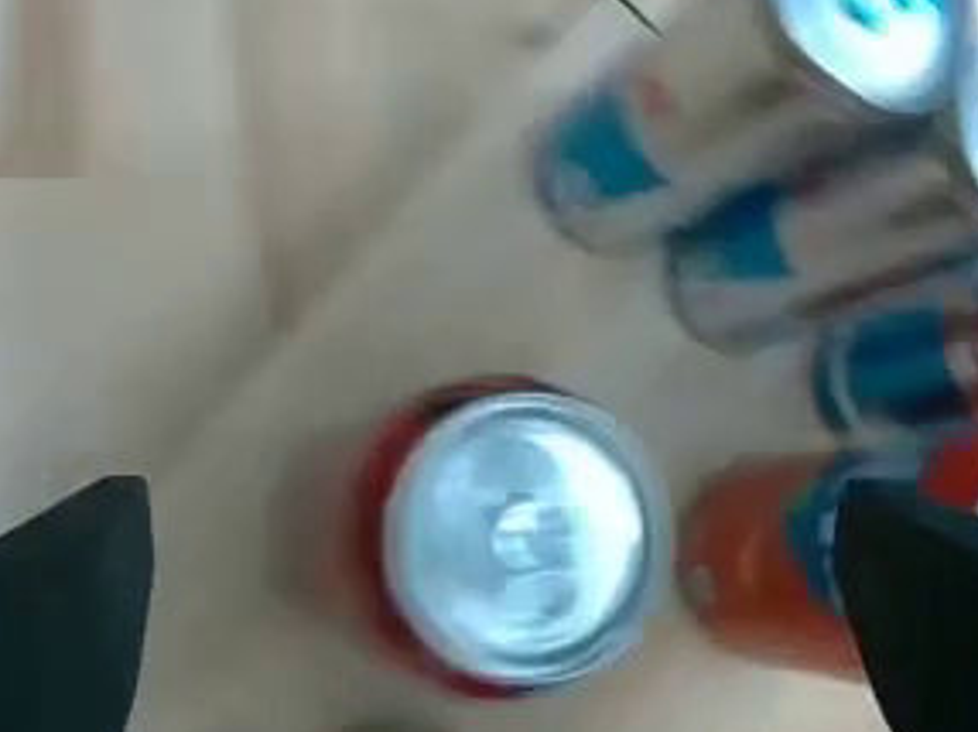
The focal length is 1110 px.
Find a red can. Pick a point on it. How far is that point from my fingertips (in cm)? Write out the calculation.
Where the fingertips would meet: at (525, 536), depth ≈ 10.9 cm
Red can: at (511, 535), depth ≈ 20.8 cm
Ahead = object depth - fingertip depth = 20.8 - 10.9 = 9.9 cm
Right of the fingertips ≈ 0.7 cm
Down from the fingertips ≈ 1.7 cm
Straight-line distance = √(ahead² + right² + down²) = √(9.9² + 0.7² + 1.7²) = 10.1 cm
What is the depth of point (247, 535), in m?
0.315
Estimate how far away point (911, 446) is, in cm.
27.1
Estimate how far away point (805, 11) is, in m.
0.235
